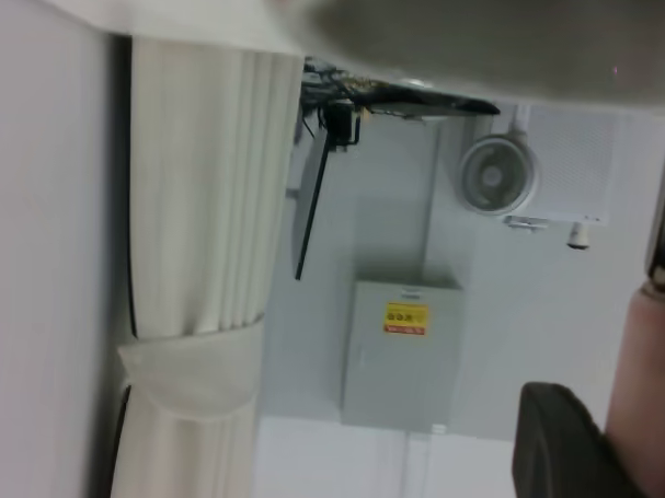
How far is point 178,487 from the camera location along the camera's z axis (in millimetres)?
777

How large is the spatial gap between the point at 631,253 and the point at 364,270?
115.1 centimetres

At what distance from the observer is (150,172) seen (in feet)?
2.31

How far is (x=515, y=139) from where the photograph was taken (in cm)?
245.3

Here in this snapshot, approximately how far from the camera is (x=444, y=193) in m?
2.89

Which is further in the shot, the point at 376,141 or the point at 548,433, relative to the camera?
the point at 376,141

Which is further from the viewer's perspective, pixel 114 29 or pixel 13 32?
pixel 114 29

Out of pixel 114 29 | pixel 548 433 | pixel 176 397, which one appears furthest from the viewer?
pixel 176 397

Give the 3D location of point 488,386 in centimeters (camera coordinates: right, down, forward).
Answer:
(69.9, 62.1, 300.8)

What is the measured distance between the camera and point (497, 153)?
246.6 centimetres

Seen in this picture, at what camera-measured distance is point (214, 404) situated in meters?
0.78

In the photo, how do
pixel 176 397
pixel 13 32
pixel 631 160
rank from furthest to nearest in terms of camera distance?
pixel 631 160 → pixel 176 397 → pixel 13 32

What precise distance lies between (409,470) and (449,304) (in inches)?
31.96

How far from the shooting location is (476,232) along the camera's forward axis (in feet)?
9.56

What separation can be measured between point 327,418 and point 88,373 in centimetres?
244.4

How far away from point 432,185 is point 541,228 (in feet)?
1.67

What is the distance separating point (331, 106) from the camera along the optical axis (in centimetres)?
212.1

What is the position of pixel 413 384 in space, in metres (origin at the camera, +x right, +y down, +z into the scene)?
(0.363, 0.609, 2.989)

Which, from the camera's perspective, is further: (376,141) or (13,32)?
(376,141)

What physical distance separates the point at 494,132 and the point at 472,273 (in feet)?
2.20

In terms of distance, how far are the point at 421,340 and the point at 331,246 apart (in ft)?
1.90

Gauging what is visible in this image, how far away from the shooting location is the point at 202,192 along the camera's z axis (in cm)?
71.6

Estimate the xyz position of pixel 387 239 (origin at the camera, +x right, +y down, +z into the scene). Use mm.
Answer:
(242, -44, 2937)
